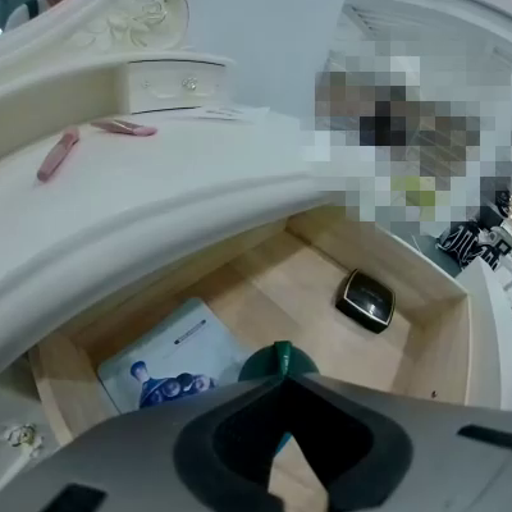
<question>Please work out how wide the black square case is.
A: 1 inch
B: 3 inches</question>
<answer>B</answer>
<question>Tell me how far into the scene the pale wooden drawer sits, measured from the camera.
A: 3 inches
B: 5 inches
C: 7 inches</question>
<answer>C</answer>
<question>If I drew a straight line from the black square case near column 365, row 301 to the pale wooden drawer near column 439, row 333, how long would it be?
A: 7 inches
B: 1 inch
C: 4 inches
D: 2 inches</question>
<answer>C</answer>
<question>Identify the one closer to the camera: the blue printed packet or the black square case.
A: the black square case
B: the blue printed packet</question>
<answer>B</answer>
